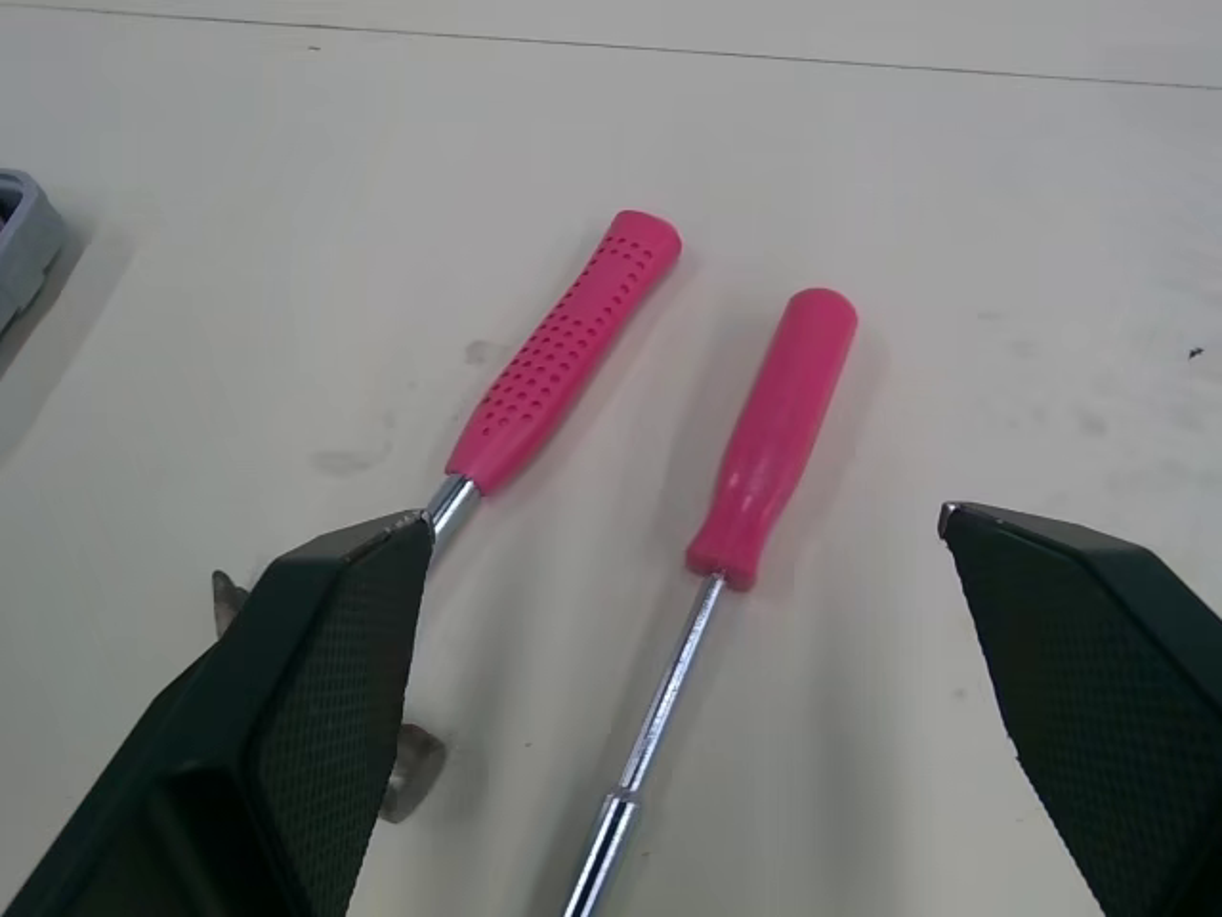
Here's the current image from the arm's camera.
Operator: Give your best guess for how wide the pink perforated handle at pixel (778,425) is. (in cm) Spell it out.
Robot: two centimetres
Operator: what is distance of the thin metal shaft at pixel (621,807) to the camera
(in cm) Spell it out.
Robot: sixteen centimetres
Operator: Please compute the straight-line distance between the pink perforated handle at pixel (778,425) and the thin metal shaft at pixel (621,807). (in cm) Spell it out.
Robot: nine centimetres
